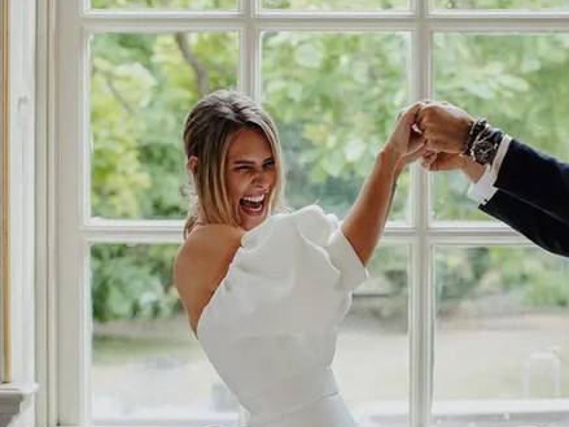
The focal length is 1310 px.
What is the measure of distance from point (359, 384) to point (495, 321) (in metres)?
0.40

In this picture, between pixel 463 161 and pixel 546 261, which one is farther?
pixel 546 261

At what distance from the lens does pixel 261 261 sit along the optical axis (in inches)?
93.6

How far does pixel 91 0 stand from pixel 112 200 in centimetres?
53

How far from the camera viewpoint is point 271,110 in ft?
11.5

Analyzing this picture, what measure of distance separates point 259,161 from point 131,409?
1219 mm

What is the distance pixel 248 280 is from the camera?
93.5 inches

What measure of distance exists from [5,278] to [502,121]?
1.33m

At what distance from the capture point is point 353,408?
3.49 metres

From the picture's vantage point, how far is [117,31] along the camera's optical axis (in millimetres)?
3514

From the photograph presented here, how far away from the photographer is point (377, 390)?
348cm

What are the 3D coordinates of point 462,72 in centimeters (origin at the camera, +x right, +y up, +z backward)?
(47, 37, -343)

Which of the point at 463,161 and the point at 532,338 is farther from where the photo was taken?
the point at 532,338

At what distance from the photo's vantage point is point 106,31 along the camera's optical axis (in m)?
3.52

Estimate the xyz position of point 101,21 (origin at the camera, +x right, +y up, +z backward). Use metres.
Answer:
(-0.48, 0.51, -3.51)

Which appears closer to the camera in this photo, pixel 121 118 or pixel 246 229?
pixel 246 229

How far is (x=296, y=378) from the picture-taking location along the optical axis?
2393 mm

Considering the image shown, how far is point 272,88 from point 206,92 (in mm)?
174

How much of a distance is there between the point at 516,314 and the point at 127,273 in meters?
1.04

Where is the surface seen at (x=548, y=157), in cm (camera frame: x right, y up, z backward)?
(49, 10, -240)

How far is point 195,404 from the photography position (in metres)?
3.51
